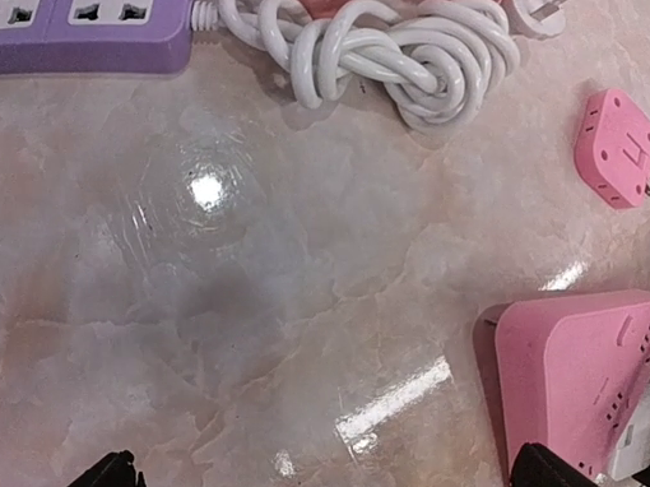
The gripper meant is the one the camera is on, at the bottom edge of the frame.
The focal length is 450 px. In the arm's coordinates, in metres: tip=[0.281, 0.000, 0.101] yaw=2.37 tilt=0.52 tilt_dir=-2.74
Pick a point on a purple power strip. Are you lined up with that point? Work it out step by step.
Purple power strip: pixel (50, 7)
Where the gripper would land: (274, 378)
Offset right in the picture ≈ -0.094 m
Offset up in the picture ≈ 0.153 m
Picture right, in the arm's axes = (cos(yaw), sin(yaw)) = (cos(2.37), sin(2.37)) = (-0.717, 0.697)
Picture up, in the arm's axes = (-sin(yaw), cos(yaw)) = (-0.697, -0.717)
Move = offset right · picture right + offset up · picture up = -0.094 · (-0.717, 0.697) + 0.153 · (-0.697, -0.717) = (-0.039, -0.175) m
Goal = tip + move = (0.281, 0.000) + (-0.039, -0.175) = (0.242, -0.175) m
Distance to move = √((-0.039)² + (-0.175)²) = 0.179 m
Lined up (within 0.02 m)? 0.179 ≥ 0.02, so no
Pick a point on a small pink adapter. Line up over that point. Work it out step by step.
Small pink adapter: pixel (617, 147)
Where the gripper would land: (274, 378)
Offset right in the picture ≈ 0.194 m
Offset up in the picture ≈ 0.112 m
Picture right, in the arm's axes = (cos(yaw), sin(yaw)) = (cos(2.37), sin(2.37)) = (-0.717, 0.697)
Picture up, in the arm's axes = (-sin(yaw), cos(yaw)) = (-0.697, -0.717)
Move = offset right · picture right + offset up · picture up = 0.194 · (-0.717, 0.697) + 0.112 · (-0.697, -0.717) = (-0.217, 0.055) m
Goal = tip + move = (0.281, 0.000) + (-0.217, 0.055) = (0.064, 0.055) m
Distance to move = √((-0.217)² + 0.055²) = 0.224 m
Lined up to begin with (within 0.02 m)? 0.224 ≥ 0.02, so no
